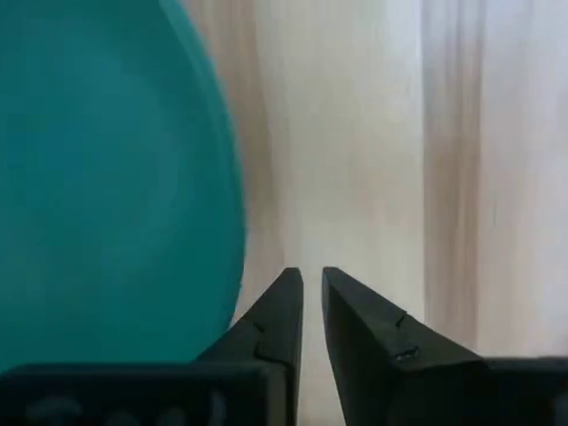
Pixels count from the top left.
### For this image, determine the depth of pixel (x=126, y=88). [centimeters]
13.7

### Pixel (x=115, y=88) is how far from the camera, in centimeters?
13.7

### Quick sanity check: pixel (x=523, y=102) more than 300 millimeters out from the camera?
no

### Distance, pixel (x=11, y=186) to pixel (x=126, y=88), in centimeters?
6.4

